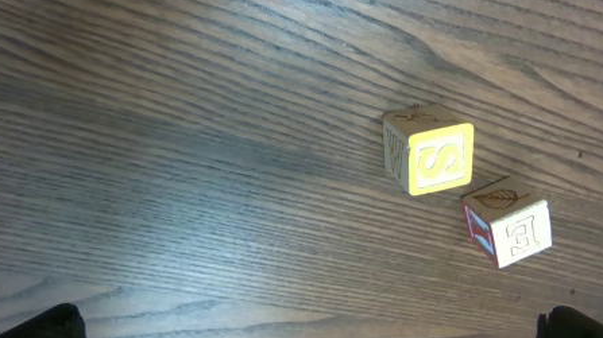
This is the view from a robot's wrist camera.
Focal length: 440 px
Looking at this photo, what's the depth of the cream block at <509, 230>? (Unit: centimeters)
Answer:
21.3 centimeters
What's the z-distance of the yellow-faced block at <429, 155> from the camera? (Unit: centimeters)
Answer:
18.6 centimeters
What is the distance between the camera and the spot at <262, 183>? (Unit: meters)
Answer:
0.211 meters
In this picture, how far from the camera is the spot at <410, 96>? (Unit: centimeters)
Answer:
20.7 centimeters
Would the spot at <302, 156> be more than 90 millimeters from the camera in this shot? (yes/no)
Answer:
yes
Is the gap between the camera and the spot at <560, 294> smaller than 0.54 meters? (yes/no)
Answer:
yes
